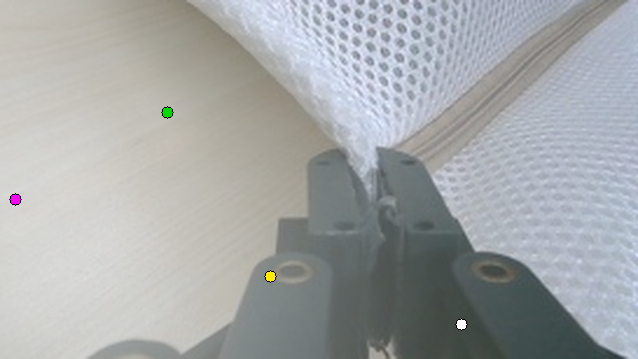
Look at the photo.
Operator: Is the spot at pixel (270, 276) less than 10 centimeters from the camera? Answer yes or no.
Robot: yes
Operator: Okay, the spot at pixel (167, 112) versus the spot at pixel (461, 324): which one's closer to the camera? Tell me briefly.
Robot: The spot at pixel (461, 324) is nearer.
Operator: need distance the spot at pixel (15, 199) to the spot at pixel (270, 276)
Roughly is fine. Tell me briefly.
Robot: Around 11 centimeters.
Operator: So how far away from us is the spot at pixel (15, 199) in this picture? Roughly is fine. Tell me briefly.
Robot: 14 centimeters from the camera.
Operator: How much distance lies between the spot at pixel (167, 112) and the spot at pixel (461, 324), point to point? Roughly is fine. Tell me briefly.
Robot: They're about 13 centimeters apart.
